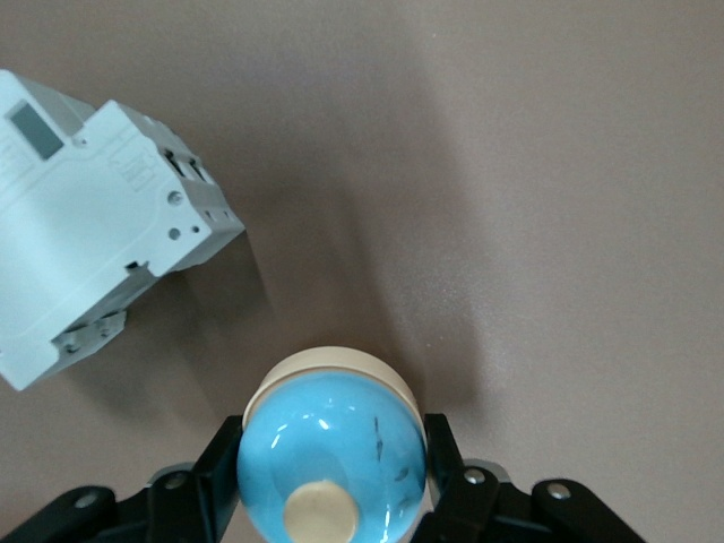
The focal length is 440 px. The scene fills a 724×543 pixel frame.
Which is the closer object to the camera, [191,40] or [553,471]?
[191,40]

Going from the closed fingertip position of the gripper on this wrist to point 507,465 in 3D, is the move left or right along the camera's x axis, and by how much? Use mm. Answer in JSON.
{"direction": "right", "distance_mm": 64}

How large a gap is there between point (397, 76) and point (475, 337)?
94 millimetres

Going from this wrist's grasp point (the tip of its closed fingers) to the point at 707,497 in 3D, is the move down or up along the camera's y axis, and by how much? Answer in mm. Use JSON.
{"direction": "down", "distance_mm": 25}

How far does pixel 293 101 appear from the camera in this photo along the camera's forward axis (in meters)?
0.145

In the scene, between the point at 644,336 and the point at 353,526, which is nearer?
the point at 353,526

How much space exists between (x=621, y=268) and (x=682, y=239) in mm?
23

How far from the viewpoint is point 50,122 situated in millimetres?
113

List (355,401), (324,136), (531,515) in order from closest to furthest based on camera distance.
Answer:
(531,515) → (355,401) → (324,136)

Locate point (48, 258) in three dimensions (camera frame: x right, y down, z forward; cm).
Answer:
(-8.5, -0.4, 11.7)

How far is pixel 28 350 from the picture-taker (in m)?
0.120

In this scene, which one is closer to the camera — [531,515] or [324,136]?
[531,515]

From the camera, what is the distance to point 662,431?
0.161 meters

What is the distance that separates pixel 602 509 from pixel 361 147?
0.121 m

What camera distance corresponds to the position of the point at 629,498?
0.165 meters

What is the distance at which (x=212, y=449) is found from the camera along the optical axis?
0.426 feet

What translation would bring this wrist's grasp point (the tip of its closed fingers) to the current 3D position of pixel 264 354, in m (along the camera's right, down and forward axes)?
(-0.025, -0.031, -0.008)

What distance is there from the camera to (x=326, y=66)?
144mm

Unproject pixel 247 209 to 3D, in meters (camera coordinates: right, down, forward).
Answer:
(-0.040, -0.022, 0.150)

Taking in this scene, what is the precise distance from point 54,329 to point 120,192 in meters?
0.043

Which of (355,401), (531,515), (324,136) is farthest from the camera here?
(324,136)

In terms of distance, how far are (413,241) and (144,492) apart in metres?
0.109

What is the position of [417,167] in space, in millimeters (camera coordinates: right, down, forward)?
(18, -36, 148)

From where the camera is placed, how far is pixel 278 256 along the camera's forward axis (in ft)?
0.498

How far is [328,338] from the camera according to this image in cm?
15.6

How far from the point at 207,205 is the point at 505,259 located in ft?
0.326

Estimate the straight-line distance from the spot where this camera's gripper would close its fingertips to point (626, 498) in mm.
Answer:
113
